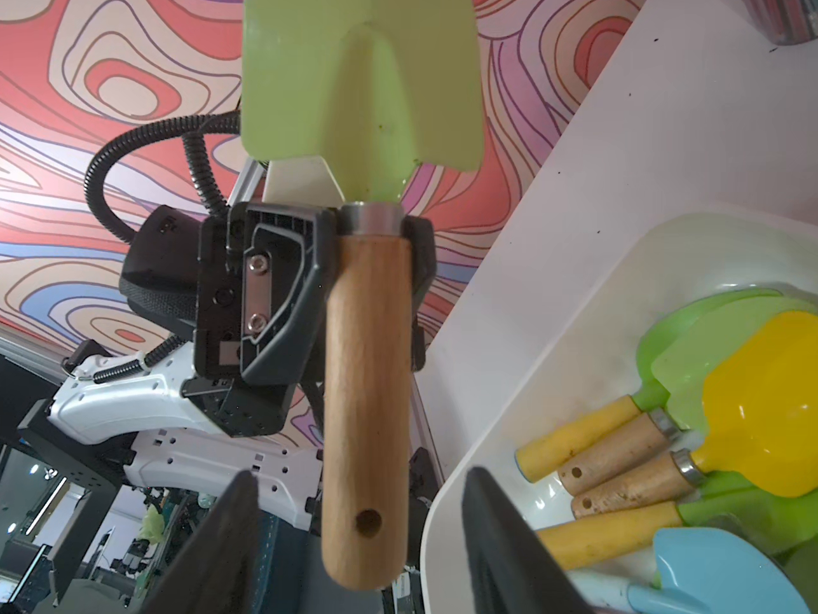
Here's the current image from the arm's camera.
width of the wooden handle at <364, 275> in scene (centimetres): 2.2
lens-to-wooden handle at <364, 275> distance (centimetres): 11.3
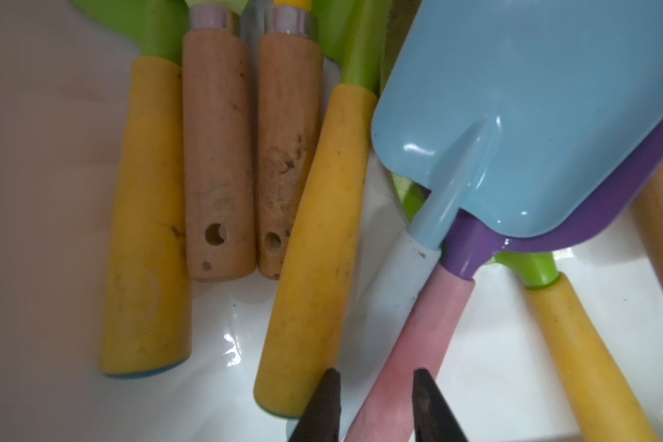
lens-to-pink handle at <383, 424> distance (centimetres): 10.6
